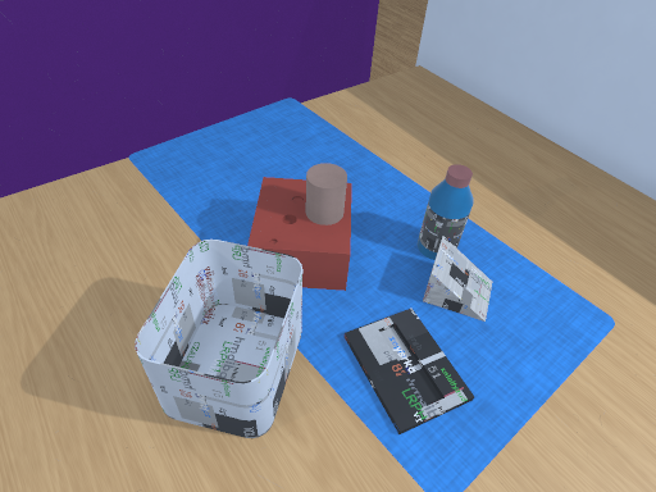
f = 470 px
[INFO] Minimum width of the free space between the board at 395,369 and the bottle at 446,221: 3.9 inches
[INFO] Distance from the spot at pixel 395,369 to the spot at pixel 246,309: 7.5 inches
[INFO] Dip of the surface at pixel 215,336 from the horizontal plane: 0 degrees
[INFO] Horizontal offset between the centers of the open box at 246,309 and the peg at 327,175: 8.0 inches
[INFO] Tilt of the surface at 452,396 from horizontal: 1 degree
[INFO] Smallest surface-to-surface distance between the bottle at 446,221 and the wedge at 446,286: 0.3 inches
